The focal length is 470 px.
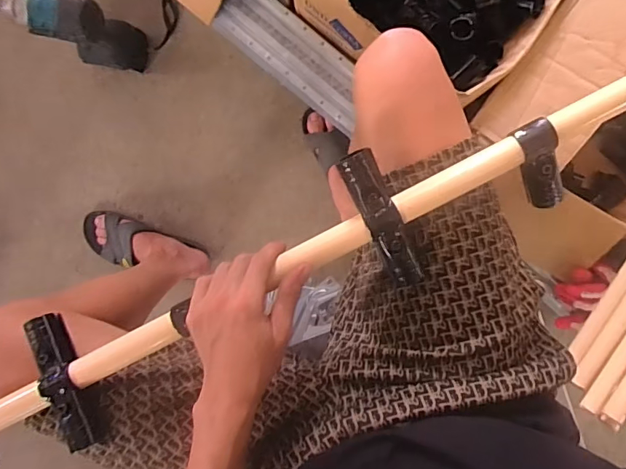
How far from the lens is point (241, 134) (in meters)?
0.959

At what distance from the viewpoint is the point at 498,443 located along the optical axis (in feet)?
1.276

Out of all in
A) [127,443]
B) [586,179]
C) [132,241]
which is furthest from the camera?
[132,241]

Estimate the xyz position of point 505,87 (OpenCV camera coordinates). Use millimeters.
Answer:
(282, -214, 677)

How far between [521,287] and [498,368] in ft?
0.281

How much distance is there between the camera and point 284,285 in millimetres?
424

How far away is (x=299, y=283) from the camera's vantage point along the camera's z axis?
42.6 centimetres

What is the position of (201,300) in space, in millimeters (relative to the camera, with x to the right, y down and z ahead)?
(-96, 59, 427)

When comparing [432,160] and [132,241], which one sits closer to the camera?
[432,160]

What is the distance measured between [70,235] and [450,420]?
2.699 feet

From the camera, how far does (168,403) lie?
0.489 m

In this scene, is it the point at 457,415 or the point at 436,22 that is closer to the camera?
the point at 457,415

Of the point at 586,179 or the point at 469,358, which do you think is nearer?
the point at 469,358

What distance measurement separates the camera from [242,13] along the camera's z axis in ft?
2.518

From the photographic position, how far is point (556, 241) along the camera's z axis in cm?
72.4

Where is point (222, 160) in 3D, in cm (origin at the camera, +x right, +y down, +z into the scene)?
(-17.7, -14.7, 97.1)

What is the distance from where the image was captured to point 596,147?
0.770m

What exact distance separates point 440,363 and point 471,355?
0.100 ft

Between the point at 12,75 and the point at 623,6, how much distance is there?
1.045 m

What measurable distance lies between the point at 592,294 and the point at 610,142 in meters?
0.260

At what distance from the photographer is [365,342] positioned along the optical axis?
517mm

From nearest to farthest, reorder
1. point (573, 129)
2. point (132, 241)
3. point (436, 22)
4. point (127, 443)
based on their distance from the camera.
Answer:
point (573, 129) → point (127, 443) → point (436, 22) → point (132, 241)

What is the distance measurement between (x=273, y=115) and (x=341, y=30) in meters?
0.261
